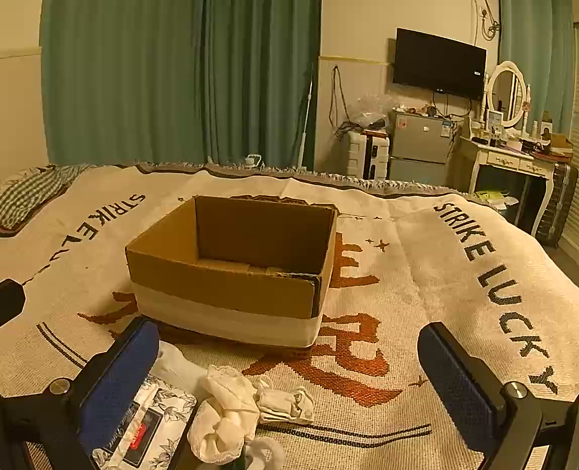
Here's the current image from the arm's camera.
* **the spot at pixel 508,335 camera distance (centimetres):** 26.2
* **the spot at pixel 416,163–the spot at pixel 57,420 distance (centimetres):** 211.3
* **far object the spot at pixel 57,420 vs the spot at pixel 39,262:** spot at pixel 39,262
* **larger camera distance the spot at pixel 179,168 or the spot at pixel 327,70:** spot at pixel 327,70
